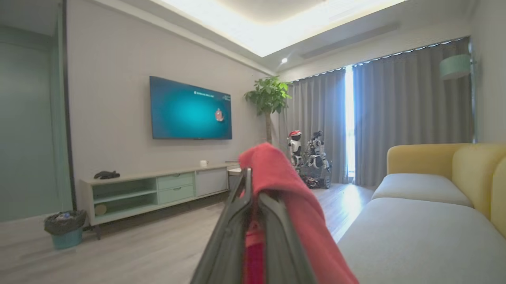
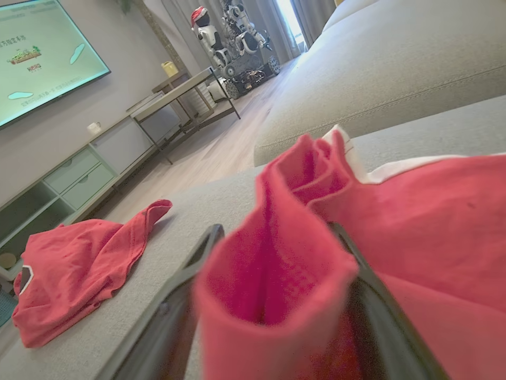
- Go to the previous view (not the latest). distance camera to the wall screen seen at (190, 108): 2.53 metres
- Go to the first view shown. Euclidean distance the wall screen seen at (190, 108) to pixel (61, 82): 1.24 metres
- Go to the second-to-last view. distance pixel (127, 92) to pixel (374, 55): 3.59 metres
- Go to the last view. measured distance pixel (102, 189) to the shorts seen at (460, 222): 2.38 metres
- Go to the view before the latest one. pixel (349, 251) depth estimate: 0.66 metres
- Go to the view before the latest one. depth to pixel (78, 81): 1.73 metres
